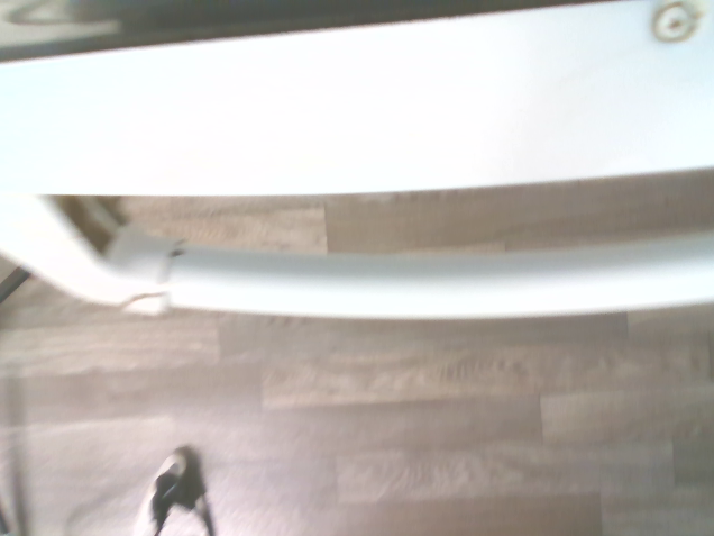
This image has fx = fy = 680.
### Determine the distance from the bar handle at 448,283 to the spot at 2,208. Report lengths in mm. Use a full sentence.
The bar handle at 448,283 and the spot at 2,208 sit about 140 millimetres from each other.

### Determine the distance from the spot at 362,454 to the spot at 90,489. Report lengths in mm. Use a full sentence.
The spot at 362,454 and the spot at 90,489 sit about 354 millimetres from each other.

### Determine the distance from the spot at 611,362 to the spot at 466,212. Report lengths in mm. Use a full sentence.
The spot at 611,362 and the spot at 466,212 sit about 255 millimetres from each other.

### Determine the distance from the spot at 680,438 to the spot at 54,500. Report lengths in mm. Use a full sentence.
The spot at 680,438 and the spot at 54,500 sit about 795 millimetres from each other.

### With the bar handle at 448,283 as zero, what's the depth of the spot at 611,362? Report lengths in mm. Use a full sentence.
Taking the bar handle at 448,283 as the reference, the spot at 611,362 is farther away by 615 millimetres.

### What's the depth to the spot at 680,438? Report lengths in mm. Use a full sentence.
The spot at 680,438 lies at roughly 841 millimetres from the camera.

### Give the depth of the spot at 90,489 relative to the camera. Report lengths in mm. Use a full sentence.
The spot at 90,489 lies at roughly 889 millimetres from the camera.

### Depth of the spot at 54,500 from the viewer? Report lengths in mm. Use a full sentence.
The estimated depth of the spot at 54,500 from the camera is 894 millimetres.

